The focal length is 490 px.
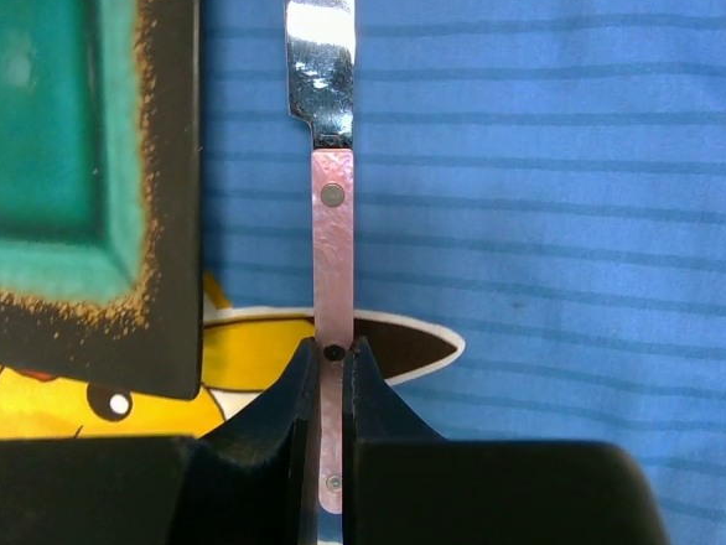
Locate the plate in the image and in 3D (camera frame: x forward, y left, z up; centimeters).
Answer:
(68, 169), at (15.8, 9.7, 3.4)

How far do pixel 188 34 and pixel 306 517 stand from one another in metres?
0.12

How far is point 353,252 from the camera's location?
0.467ft

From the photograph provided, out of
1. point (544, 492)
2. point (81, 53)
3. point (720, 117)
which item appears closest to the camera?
point (544, 492)

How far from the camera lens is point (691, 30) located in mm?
118

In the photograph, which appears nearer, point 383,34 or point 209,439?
point 209,439

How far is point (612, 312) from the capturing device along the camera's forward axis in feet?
0.44

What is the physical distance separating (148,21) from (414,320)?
0.12m

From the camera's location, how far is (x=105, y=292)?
0.16 m

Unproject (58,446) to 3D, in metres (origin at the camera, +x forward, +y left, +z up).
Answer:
(0.033, 0.021, -0.012)

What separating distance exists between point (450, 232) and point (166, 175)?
0.09m

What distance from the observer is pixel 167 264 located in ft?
0.49

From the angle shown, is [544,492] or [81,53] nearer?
[544,492]

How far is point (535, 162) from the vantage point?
133mm

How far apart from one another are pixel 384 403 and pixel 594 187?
8.3 cm

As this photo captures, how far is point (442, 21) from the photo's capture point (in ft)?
0.43

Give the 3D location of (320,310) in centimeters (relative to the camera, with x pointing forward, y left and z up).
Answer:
(14.6, 1.3, -1.1)

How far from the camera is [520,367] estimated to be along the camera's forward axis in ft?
0.47

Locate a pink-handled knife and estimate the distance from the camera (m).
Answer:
[333, 231], 0.139 m
